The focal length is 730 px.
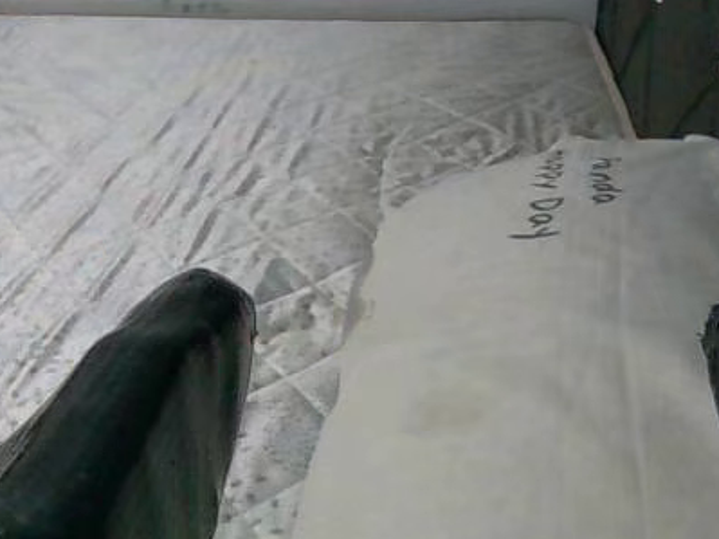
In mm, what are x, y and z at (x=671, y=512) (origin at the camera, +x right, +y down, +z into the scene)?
(128, 100, 291)

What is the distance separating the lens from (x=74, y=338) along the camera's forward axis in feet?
2.247

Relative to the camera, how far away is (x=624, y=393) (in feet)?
1.118

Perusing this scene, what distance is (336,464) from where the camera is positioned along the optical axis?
0.416 metres

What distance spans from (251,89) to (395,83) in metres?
0.218

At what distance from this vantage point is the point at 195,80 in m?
1.182

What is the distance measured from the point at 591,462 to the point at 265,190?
0.632 meters

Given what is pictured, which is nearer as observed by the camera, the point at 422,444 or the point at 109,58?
the point at 422,444

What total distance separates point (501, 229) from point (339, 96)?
667 millimetres

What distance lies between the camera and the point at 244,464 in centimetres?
55.8

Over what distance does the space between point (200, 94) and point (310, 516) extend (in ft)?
2.795

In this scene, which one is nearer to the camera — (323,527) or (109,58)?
(323,527)

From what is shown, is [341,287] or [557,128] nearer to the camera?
[341,287]

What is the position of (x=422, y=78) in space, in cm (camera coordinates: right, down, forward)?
(10.0, -29.6, 114.8)

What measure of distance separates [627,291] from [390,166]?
0.551 meters

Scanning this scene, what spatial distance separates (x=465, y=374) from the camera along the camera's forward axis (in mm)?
393

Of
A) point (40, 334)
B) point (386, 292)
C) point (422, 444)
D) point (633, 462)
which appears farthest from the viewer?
point (40, 334)

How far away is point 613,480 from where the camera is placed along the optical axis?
12.19 inches

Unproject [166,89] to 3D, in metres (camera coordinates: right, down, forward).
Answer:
(-0.291, -0.274, 1.159)

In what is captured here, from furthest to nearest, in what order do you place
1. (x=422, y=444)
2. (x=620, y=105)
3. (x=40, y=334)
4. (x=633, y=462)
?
(x=620, y=105) > (x=40, y=334) > (x=422, y=444) > (x=633, y=462)

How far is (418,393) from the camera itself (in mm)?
401

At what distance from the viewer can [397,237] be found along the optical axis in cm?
61.3

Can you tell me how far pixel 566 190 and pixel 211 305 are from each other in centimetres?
45.2
